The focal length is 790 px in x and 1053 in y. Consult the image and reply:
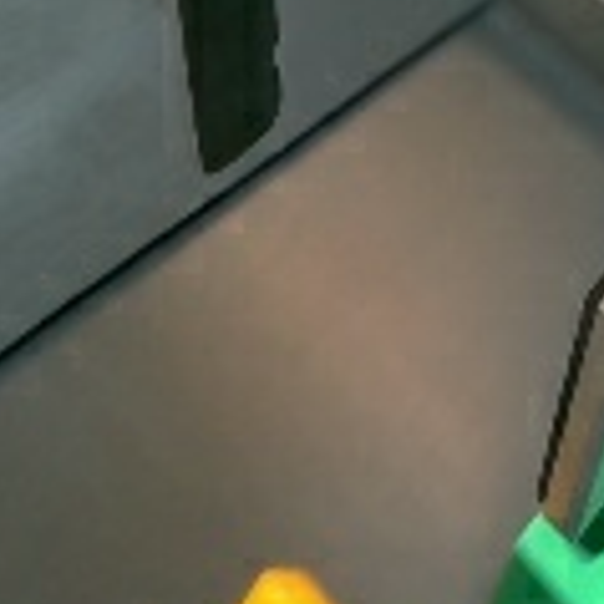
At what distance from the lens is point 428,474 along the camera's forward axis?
389 millimetres

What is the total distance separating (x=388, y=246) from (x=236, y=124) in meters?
0.310

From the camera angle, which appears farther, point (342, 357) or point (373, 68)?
point (373, 68)

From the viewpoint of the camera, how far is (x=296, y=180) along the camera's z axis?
487 mm

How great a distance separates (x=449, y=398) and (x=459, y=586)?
0.267 ft

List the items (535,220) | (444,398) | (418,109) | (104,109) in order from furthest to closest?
(418,109) > (535,220) > (104,109) > (444,398)

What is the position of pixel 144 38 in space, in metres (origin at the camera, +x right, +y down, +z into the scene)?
(-0.085, -0.107, 0.455)

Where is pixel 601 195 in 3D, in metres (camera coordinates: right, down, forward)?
(0.187, -0.050, 0.491)

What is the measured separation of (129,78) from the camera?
17.65 inches

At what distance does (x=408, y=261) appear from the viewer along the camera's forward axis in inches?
18.05

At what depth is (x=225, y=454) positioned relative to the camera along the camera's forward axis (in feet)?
1.283

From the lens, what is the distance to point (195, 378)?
413mm

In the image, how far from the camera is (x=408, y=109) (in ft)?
1.716

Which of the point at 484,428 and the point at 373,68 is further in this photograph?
the point at 373,68

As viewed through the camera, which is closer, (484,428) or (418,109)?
(484,428)

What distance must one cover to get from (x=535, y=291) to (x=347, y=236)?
0.363ft

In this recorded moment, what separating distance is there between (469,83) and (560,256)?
0.122 m

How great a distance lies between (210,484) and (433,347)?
134 millimetres

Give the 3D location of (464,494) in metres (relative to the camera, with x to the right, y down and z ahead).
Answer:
(0.081, 0.072, 0.384)

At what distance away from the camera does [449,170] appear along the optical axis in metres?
0.497

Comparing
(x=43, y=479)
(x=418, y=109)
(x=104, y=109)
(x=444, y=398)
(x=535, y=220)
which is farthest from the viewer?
(x=418, y=109)

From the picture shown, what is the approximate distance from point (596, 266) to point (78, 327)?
11.58 inches

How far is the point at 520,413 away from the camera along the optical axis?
0.410 m
